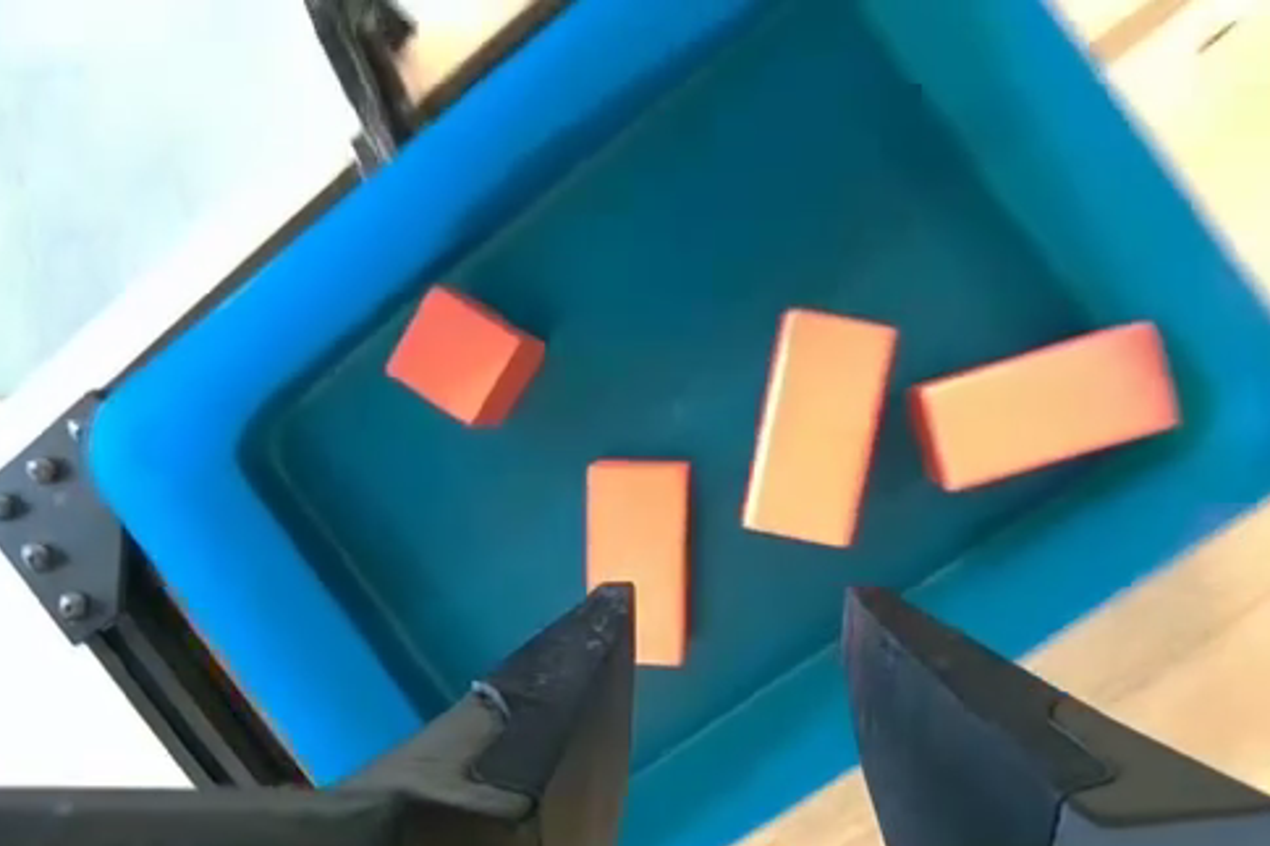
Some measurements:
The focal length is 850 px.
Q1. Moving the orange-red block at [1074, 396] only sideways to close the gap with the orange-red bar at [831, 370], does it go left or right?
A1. left

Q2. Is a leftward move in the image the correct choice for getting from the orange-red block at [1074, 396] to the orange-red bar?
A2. yes

